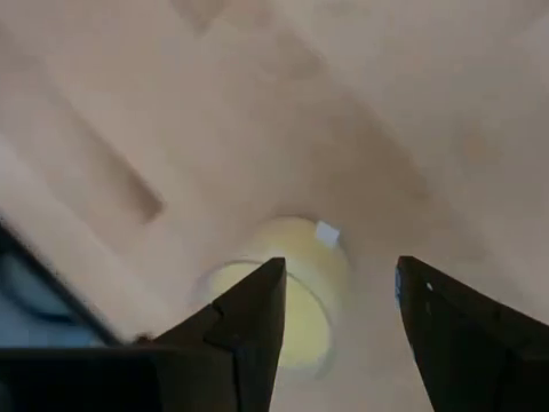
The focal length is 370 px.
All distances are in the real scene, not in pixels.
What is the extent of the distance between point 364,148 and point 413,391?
0.117 meters

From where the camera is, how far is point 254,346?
69 millimetres

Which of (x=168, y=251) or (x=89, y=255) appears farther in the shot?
(x=89, y=255)

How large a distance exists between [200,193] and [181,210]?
15 mm

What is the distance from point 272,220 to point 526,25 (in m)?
0.114

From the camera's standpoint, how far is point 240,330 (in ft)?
0.211

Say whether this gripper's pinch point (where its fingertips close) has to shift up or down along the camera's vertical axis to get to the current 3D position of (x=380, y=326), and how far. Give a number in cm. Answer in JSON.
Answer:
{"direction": "down", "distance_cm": 3.5}

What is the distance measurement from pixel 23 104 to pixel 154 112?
76 millimetres

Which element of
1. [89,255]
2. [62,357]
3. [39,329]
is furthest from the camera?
[39,329]

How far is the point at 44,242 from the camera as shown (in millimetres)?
221

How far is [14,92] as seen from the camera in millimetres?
190

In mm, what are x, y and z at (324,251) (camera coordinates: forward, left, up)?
(144, -20, -18)

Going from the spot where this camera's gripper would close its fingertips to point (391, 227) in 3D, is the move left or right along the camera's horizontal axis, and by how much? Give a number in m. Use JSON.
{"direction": "right", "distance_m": 0.027}

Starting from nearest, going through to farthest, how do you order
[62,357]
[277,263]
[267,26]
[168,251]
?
[62,357] → [277,263] → [267,26] → [168,251]

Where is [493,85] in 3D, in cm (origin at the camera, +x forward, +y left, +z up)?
(11.5, -7.2, 4.0)

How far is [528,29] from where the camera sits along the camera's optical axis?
10.7 cm

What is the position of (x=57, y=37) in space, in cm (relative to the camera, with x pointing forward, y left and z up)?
(17.0, 9.5, 7.4)

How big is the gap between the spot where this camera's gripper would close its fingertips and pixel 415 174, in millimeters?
52

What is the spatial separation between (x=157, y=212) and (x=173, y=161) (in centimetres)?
2.9

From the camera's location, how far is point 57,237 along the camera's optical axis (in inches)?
8.51

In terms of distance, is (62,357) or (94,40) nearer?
(62,357)

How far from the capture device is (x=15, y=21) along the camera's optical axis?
0.176m

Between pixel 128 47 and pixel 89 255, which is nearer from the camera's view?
pixel 128 47

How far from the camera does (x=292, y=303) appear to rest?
129 millimetres

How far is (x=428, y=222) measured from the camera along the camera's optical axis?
0.138 metres

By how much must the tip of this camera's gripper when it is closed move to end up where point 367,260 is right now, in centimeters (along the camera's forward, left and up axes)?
(4.5, -2.0, -0.4)

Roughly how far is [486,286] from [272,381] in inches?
3.87
